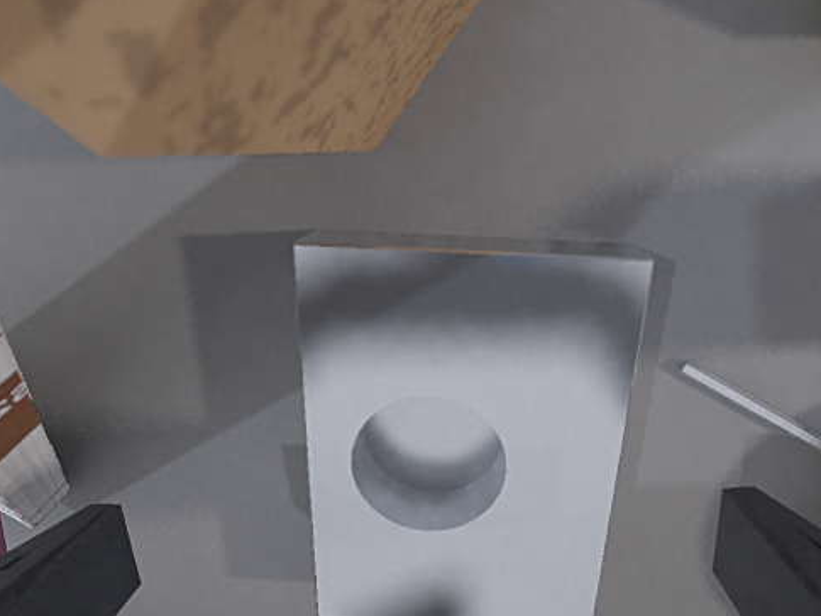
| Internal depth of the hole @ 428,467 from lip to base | 15 mm |
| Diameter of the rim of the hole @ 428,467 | 33 mm |
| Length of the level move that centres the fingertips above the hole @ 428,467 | 2 mm |
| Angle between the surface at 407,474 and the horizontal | 1° |
